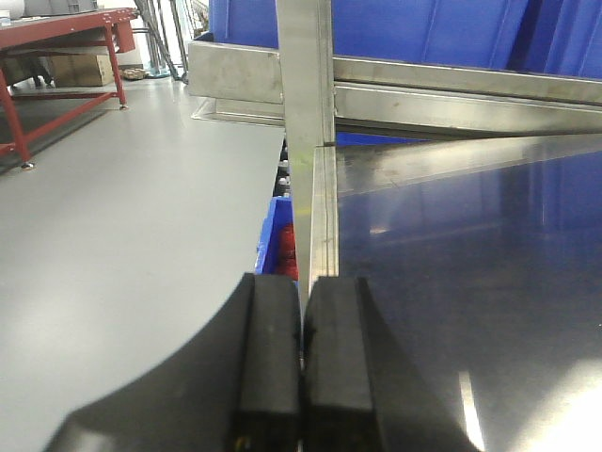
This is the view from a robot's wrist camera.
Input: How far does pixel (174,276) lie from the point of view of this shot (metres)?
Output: Somewhere near 1.59 m.
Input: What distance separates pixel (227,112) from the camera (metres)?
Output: Looks like 0.66 m.
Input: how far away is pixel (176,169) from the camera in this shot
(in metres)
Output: Pixel (176,169) sits about 2.50 m away.
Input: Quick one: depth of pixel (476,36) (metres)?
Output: Maybe 0.67 m.
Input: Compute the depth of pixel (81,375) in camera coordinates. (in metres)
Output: Pixel (81,375) sits about 1.21 m away.
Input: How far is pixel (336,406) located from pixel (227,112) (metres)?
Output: approx 0.61 m
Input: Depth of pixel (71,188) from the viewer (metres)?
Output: Close to 2.34 m.
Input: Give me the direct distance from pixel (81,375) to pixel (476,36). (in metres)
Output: Just about 1.19 m.
